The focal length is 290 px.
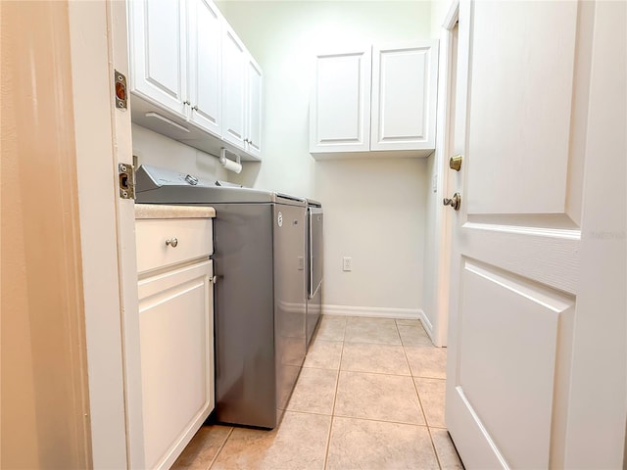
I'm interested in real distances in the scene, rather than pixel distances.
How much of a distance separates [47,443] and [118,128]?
459 millimetres

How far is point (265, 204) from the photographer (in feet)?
3.45

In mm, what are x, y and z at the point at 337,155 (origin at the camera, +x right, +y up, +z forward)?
(186, 620, 2238)

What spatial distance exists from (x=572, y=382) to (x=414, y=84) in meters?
1.99

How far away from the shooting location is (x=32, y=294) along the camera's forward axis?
1.24 feet

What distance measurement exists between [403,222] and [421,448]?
1644 millimetres

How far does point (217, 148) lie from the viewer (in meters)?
2.10

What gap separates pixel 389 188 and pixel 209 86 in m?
1.51

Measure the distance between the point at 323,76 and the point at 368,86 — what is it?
0.34 meters

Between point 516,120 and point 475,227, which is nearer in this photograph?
point 516,120

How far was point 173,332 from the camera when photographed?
0.86 metres

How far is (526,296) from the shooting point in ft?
2.15

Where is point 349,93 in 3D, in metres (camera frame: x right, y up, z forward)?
(0.26, 1.03, 2.10)

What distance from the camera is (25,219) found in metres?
0.37

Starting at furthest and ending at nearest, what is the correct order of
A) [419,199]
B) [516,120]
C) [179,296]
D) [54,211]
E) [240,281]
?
1. [419,199]
2. [240,281]
3. [179,296]
4. [516,120]
5. [54,211]

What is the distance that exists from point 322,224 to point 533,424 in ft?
6.36

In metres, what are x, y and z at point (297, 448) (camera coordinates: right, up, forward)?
(-0.06, -0.79, 1.07)

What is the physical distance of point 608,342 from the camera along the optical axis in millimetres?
434

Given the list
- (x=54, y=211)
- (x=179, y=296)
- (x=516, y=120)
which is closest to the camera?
(x=54, y=211)

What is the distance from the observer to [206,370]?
41.8 inches

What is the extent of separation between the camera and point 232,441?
1104mm

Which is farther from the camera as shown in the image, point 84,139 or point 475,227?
point 475,227

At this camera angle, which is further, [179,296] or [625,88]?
[179,296]
